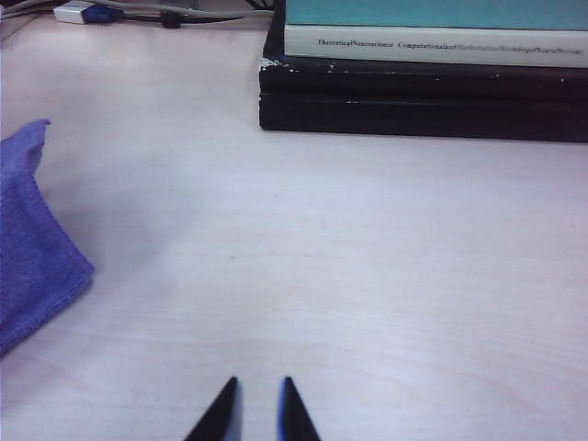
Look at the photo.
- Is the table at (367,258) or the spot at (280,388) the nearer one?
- the spot at (280,388)
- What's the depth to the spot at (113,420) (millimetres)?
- 180 millimetres
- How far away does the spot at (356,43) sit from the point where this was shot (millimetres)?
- 330 millimetres
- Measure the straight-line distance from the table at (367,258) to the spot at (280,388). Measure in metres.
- 0.093 metres
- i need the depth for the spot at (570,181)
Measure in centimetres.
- 30.5 centimetres
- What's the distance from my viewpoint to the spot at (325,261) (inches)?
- 9.7 inches
